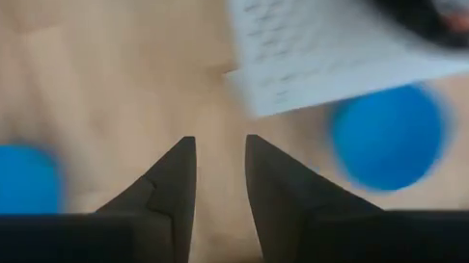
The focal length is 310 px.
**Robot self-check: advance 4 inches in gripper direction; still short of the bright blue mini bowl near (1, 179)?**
Yes

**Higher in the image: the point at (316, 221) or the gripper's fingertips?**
The gripper's fingertips are higher in the image.

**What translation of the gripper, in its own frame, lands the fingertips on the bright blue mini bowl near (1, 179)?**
In the end effector's own frame, reaching the bright blue mini bowl near (1, 179) takes a move of 22.8 centimetres to the left, 15.6 centimetres down and 19.9 centimetres forward.

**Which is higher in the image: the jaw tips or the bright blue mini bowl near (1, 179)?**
The jaw tips are higher in the image.

